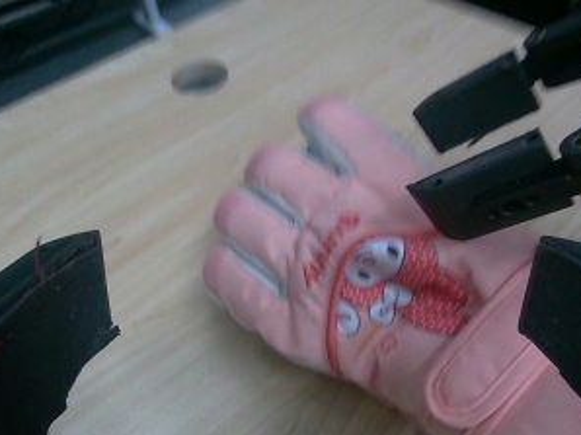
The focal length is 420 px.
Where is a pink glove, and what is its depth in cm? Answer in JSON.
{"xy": [379, 301], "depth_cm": 15.6}
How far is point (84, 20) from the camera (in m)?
1.641
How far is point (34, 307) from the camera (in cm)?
6.7
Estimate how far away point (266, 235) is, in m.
0.181
